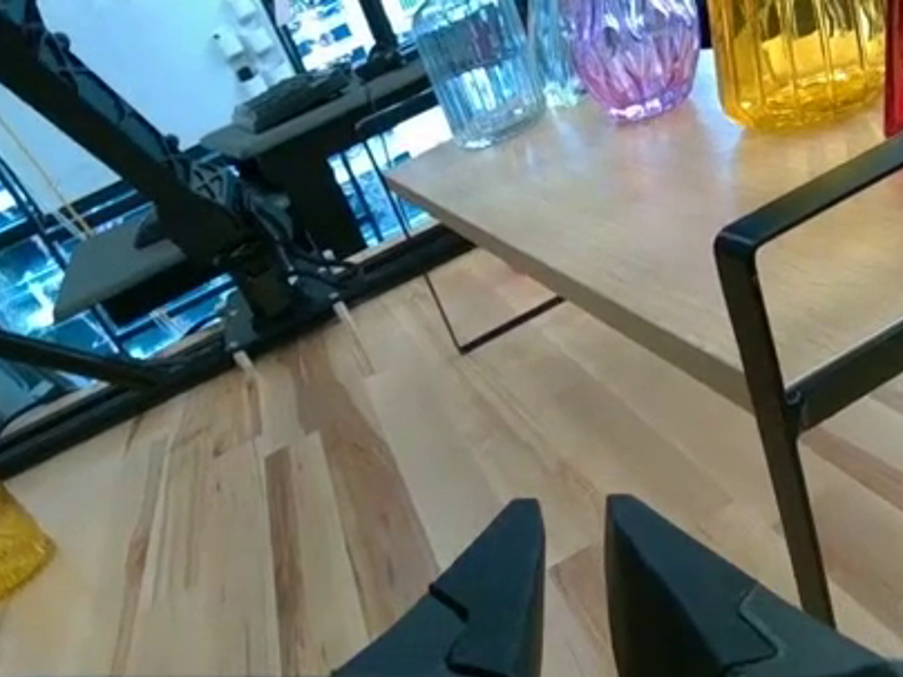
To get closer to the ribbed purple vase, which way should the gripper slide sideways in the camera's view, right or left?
Right.
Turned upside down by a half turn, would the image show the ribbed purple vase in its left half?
Yes.
